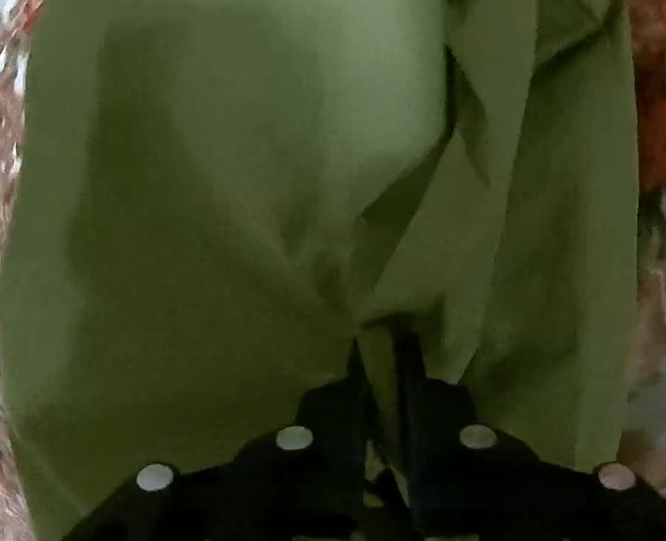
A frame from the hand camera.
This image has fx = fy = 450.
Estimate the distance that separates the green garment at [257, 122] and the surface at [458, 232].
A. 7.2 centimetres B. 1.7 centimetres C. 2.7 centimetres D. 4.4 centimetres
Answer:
A
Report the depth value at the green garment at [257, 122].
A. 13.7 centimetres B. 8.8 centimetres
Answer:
A
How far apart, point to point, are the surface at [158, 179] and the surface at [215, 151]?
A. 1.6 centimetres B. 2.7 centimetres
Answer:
B
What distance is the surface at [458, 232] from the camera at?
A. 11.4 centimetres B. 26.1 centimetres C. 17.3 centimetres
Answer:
A
